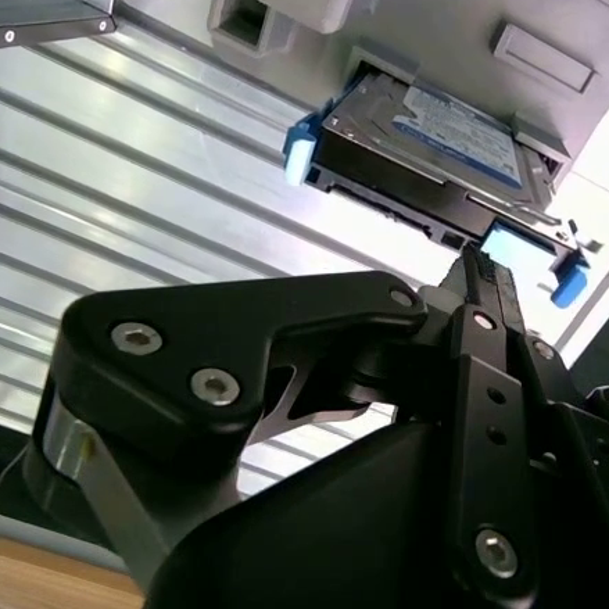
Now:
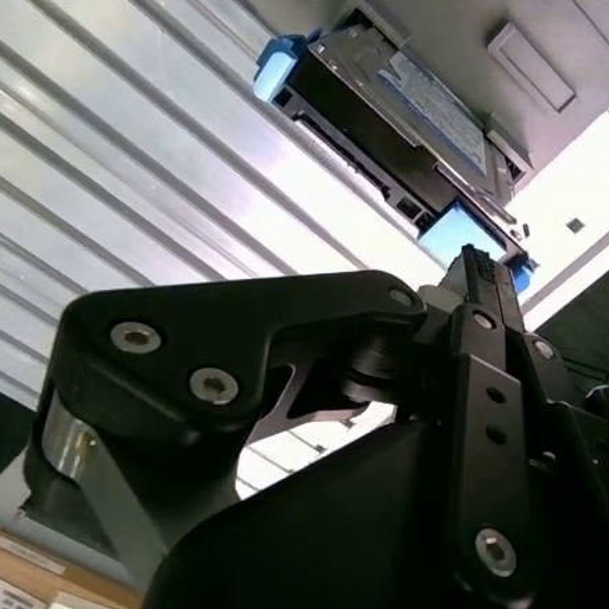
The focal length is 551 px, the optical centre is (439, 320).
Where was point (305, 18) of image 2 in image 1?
[320, 79]
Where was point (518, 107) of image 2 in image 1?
[540, 99]
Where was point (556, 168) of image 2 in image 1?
[594, 147]
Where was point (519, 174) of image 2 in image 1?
[556, 166]
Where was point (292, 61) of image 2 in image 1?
[311, 144]
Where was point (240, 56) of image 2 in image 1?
[276, 134]
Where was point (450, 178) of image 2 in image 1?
[483, 202]
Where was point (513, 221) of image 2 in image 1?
[557, 222]
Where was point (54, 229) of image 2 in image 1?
hidden
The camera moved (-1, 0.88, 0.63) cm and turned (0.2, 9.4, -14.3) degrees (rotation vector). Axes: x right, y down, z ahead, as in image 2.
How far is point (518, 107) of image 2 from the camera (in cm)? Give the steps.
In image 1: (540, 99)
Lens distortion: small
With the camera's turn undone = (540, 99) rotated by (-0.2, -9.4, 14.3) degrees = (499, 126)
Parallax in x = 499 - 518 = -19 px
Pixels from centre = 499 - 439 = 60 px
Depth = (focal length × move right - pixels from centre × move ahead) / parallax = (551 × (-1) - 60 × 0.63) / (-19) = (-551 - 37.8) / (-19) = -588.8 / (-19) = 31.0 cm
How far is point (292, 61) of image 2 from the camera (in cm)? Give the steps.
In image 1: (311, 144)
Lens distortion: small
With the camera's turn undone = (311, 144) rotated by (-0.2, -9.4, 14.3) degrees = (263, 99)
Parallax in y = 99 - 61 = 38 px
Pixels from centre = 99 - 320 = -221 px
Depth = (focal length × move down - pixels from centre × move ahead) / parallax = (551 × 0.88 - (-221) × 0.63) / 38 = (484.88 - (-139.23)) / 38 = 624.11 / 38 = 16.4 cm
